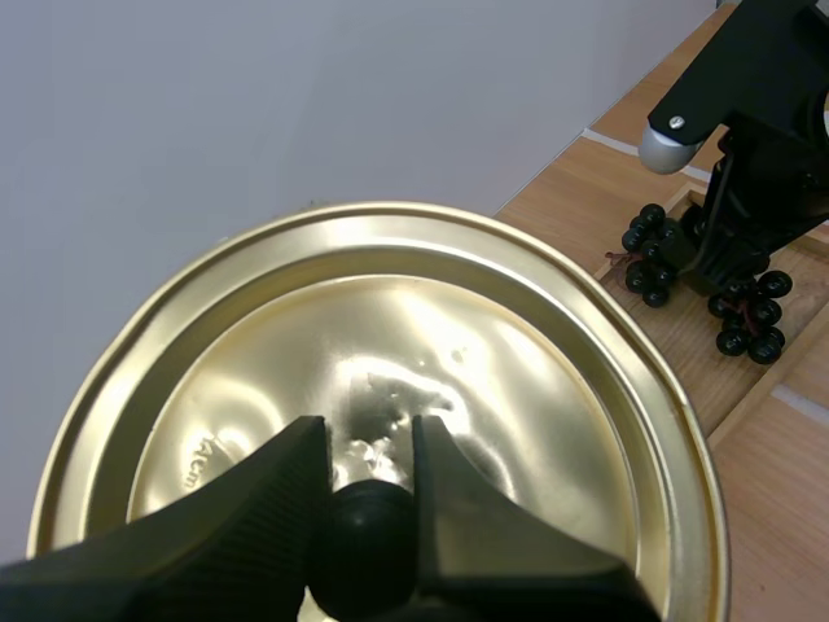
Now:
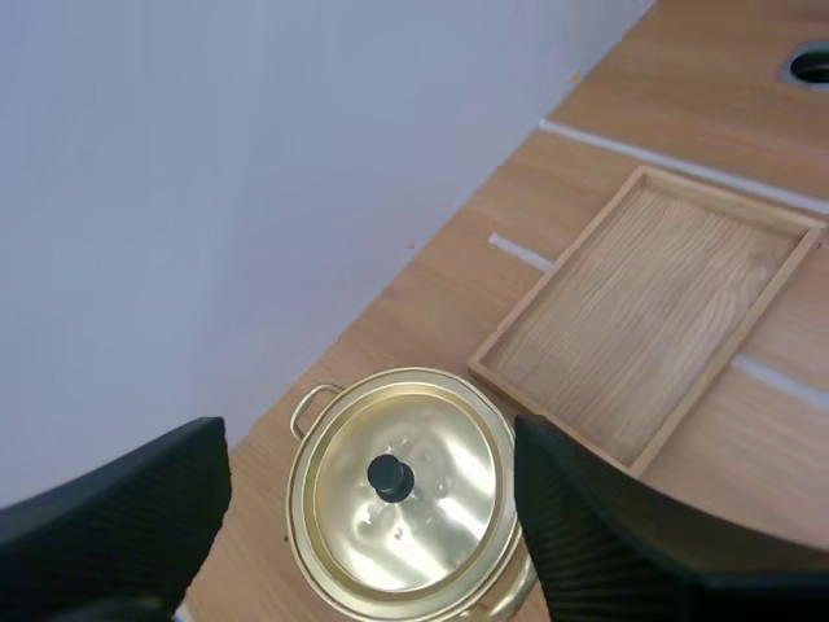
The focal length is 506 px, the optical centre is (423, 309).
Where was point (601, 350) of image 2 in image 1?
hidden
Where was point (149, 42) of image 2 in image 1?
[208, 28]
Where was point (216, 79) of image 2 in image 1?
[270, 69]
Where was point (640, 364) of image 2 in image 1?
hidden
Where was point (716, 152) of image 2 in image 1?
hidden
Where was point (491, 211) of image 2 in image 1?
[528, 219]
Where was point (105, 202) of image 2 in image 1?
[152, 186]
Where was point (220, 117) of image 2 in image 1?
[270, 107]
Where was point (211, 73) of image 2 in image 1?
[266, 62]
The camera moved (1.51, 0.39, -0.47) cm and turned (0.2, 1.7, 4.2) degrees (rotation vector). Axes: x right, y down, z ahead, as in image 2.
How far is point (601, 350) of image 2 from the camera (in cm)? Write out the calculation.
Same point in image 1: hidden, so can't triangulate
Estimated depth ≈ 41.7 cm
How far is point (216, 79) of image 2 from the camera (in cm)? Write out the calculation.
Same point in image 1: (270, 69)
Lens distortion: small
Without the rotation = (270, 69) rotated by (-0.2, -1.7, -4.2) degrees = (236, 81)
Parallax in x = 236 - 216 = 20 px
Pixels from centre = 236 - 423 = -187 px
Depth = (focal length * move right - pixels from centre * move ahead) / parallax = (506 * 1.51 - (-187) * (-0.47)) / 20 = (764.06 - 87.89) / 20 = 676.17 / 20 = 33.8 cm
